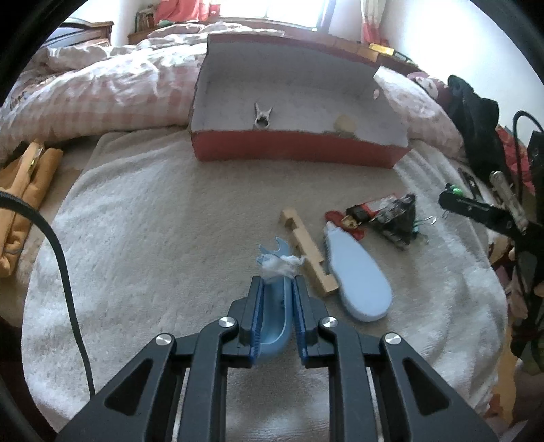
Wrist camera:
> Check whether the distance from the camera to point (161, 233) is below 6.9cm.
No
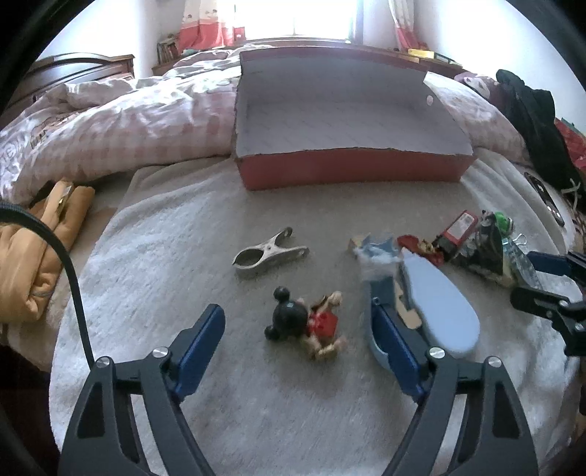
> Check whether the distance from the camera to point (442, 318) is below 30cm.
Yes
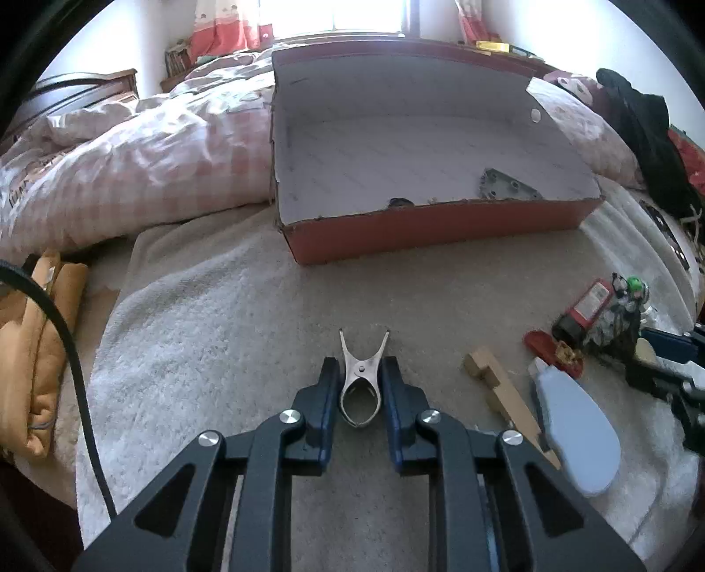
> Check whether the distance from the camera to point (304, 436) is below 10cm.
Yes
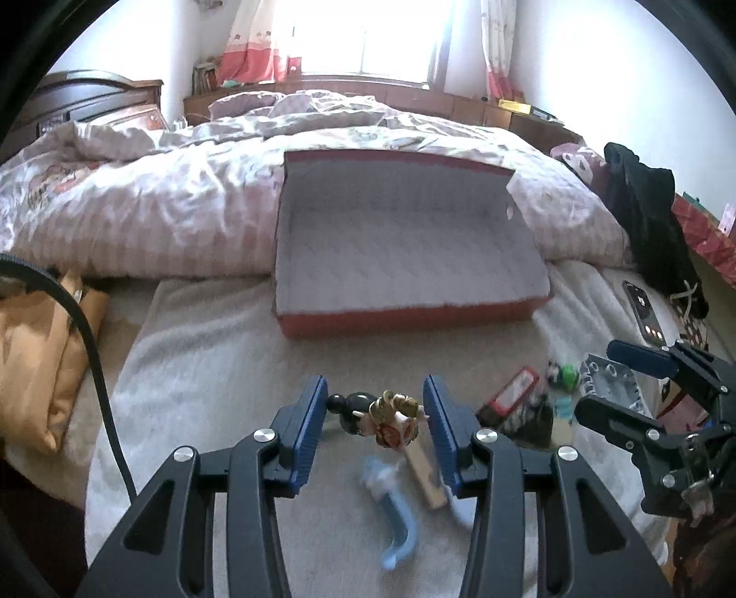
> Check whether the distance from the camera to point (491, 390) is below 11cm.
No
